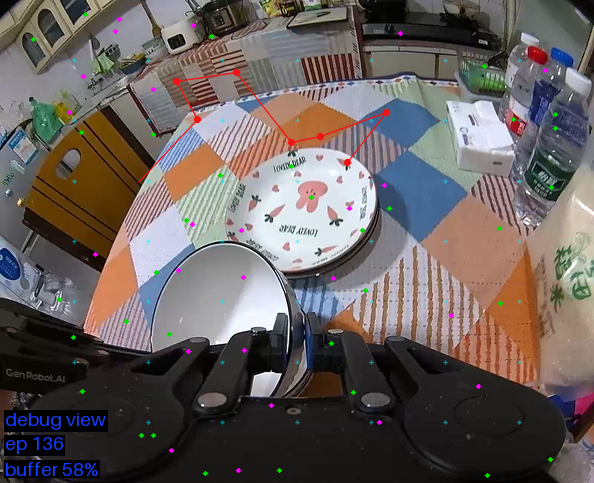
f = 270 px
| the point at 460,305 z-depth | 27 cm |
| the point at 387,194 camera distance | 37 cm |
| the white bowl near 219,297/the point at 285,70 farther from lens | The point at 285,70 |
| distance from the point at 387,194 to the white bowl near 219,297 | 29 cm |
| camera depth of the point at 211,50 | 107 cm |
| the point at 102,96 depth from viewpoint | 146 cm |
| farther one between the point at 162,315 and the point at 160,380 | The point at 162,315 |
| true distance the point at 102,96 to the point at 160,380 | 236 cm |
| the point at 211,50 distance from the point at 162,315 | 145 cm |
